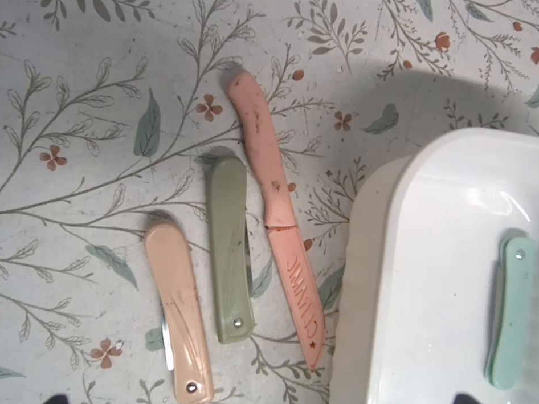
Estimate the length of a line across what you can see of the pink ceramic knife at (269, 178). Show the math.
Physical span ≈ 16.7 cm
Endpoints: (240, 73), (321, 357)
Apparent span = sqrt((321 - 240)^2 + (357 - 73)^2) = 295 px
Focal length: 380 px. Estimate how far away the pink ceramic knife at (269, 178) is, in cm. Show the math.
Distance from the camera = focal length * physical span / apparent span = 380 * 16.7 / 295 = 21.5 cm
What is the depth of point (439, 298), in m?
0.25
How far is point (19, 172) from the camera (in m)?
0.20
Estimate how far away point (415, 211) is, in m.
0.25
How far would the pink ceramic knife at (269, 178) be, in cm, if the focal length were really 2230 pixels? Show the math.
Distance from the camera = focal length * physical span / apparent span = 2230 * 16.7 / 295 = 126.2 cm
